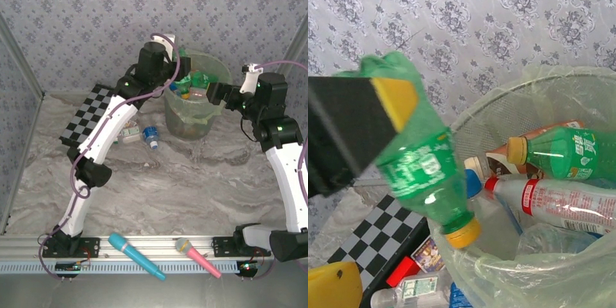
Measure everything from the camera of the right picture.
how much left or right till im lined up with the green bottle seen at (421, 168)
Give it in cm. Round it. left: 6 centimetres
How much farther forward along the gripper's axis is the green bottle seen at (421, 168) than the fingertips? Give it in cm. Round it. 11 centimetres
